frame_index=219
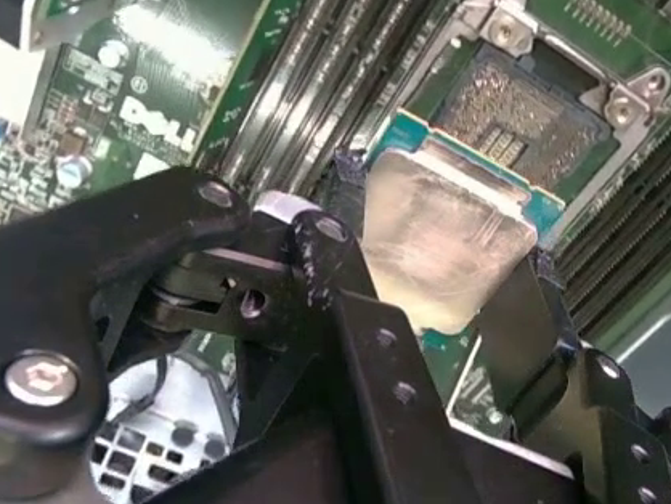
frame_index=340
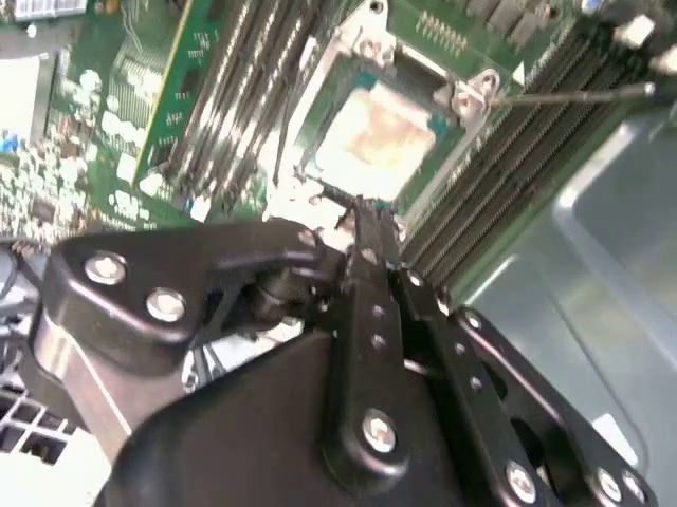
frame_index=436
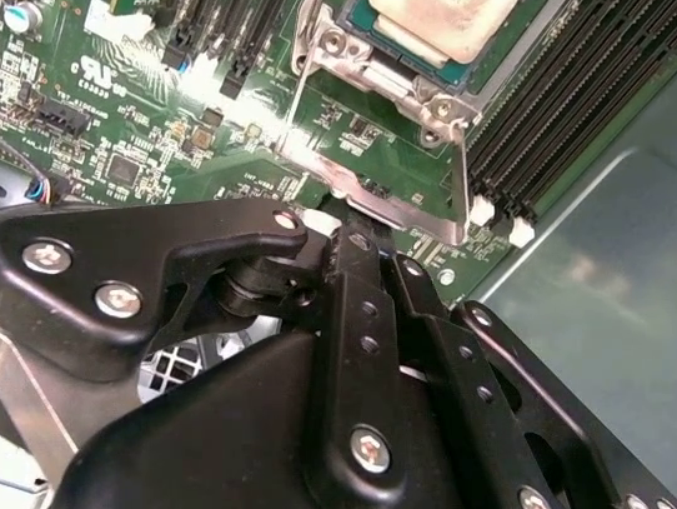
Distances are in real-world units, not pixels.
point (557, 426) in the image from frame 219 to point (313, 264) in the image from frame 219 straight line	4.9 centimeters
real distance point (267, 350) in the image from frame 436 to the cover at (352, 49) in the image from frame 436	12.3 centimeters
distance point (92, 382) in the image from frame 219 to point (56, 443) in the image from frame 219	0.7 centimeters
